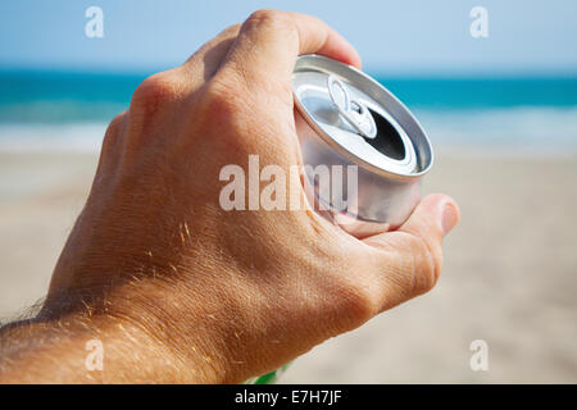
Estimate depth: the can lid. 26.4 cm
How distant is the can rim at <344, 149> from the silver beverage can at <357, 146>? 1.7 cm
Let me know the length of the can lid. 5.8 cm
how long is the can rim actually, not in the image 5.1 cm
